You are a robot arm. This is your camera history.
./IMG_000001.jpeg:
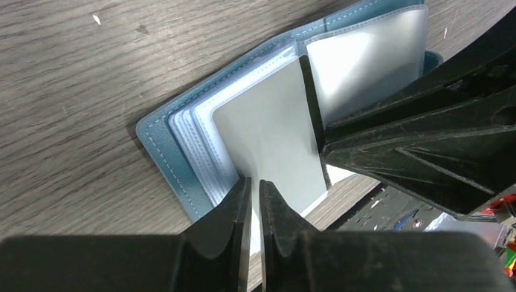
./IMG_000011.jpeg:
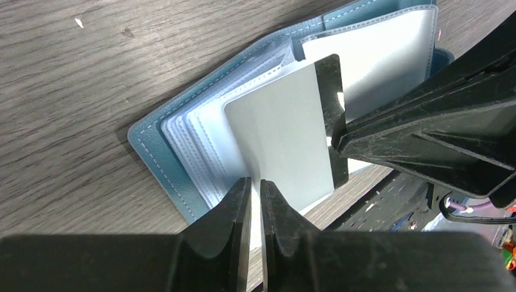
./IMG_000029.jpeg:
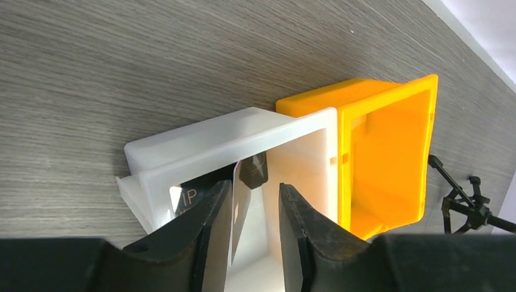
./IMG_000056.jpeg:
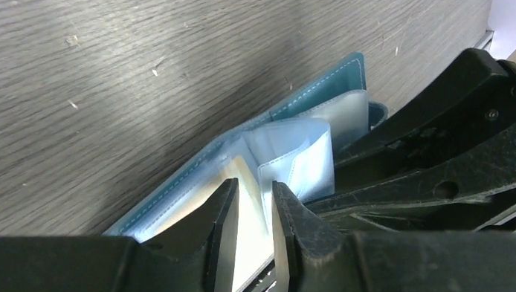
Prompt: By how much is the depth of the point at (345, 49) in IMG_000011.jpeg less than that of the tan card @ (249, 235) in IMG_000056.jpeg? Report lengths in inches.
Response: 2.8 in

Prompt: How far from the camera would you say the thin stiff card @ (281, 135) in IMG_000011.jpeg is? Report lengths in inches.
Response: 5.9 in

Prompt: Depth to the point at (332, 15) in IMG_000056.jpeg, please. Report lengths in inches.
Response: 8.5 in

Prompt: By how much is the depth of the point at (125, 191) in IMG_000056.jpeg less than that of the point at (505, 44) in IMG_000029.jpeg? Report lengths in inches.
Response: 11.7 in

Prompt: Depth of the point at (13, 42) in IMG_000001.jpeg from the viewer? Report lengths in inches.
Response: 3.7 in

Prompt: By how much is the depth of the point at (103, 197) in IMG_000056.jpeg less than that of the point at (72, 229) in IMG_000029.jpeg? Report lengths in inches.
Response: 2.5 in

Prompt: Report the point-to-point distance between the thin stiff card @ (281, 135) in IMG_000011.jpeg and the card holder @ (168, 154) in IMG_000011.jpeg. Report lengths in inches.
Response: 2.0 in

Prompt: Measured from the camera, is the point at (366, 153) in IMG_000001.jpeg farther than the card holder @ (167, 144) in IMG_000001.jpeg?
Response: yes

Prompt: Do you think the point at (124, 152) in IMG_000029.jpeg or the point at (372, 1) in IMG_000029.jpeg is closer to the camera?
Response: the point at (124, 152) in IMG_000029.jpeg

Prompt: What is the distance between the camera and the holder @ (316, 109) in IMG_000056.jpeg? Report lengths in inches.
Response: 6.6 in

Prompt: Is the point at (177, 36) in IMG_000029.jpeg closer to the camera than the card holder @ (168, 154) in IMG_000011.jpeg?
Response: no

